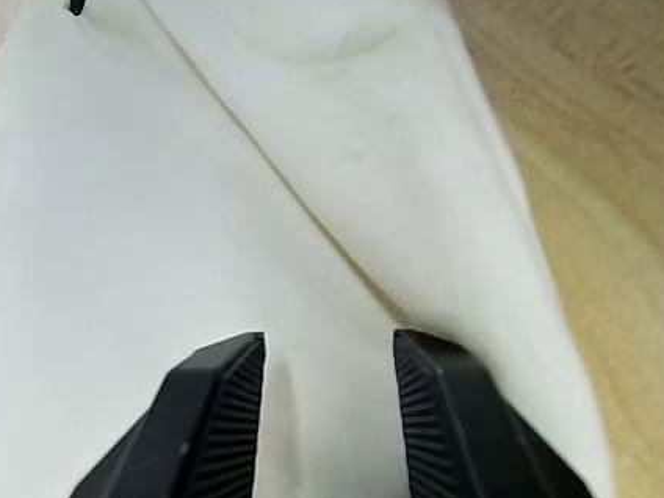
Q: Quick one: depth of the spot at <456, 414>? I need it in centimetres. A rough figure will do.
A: 6 cm
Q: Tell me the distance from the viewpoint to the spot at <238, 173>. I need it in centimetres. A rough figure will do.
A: 14 cm
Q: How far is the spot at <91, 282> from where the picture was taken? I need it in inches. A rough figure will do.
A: 7 in
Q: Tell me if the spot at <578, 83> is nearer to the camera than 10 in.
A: yes
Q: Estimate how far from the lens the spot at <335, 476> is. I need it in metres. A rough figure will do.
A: 0.10 m
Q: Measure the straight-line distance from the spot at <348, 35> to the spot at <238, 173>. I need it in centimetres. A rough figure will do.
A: 5 cm
